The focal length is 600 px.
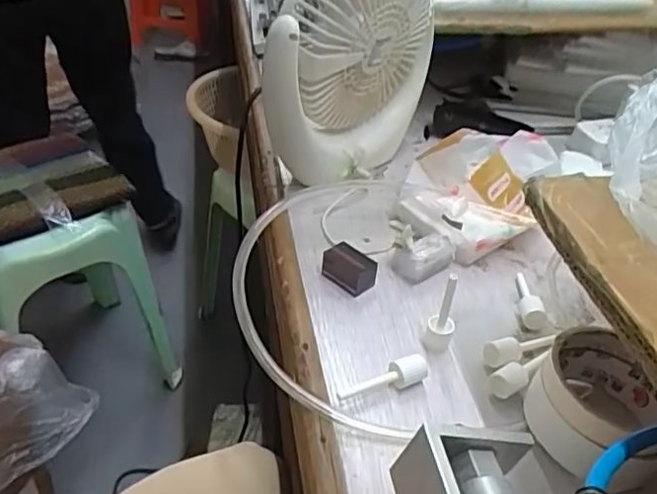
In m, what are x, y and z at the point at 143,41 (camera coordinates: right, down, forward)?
(-0.807, -0.900, 2.713)

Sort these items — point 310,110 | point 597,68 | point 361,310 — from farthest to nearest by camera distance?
point 597,68 → point 310,110 → point 361,310

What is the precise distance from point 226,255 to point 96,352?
36.4 cm

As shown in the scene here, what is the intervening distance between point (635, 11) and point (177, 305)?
4.390 ft

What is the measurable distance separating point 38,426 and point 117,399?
0.587 metres

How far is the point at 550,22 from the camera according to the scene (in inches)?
25.85

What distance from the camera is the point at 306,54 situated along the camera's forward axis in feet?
1.617

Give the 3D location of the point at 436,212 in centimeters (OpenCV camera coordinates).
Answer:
(9.1, -2.8, 50.4)

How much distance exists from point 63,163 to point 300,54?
0.726m

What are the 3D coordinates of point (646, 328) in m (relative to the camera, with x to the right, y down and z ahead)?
(0.138, 0.035, 0.255)

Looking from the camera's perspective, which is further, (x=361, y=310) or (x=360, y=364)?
(x=361, y=310)

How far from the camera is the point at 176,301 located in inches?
66.21

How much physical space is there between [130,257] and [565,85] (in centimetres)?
74.1

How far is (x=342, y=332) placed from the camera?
17.61 inches

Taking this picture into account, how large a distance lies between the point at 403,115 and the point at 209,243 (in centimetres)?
81.0

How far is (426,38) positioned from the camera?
592mm

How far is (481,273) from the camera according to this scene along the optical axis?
1.663ft

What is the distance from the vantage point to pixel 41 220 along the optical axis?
96.8 cm

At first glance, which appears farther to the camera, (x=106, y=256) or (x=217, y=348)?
(x=217, y=348)

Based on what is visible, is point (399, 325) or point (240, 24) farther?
point (240, 24)

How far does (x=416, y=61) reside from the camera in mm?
603

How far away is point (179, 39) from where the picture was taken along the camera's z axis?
2709mm

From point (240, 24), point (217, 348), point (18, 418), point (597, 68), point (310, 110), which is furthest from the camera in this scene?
point (217, 348)
